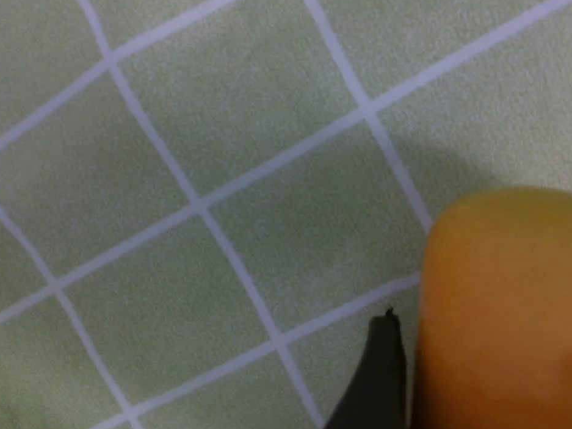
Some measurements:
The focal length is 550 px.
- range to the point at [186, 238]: 146 mm
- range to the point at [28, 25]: 150 mm
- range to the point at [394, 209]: 130 mm
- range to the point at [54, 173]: 154 mm
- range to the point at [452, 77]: 123 mm
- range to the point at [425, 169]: 127 mm
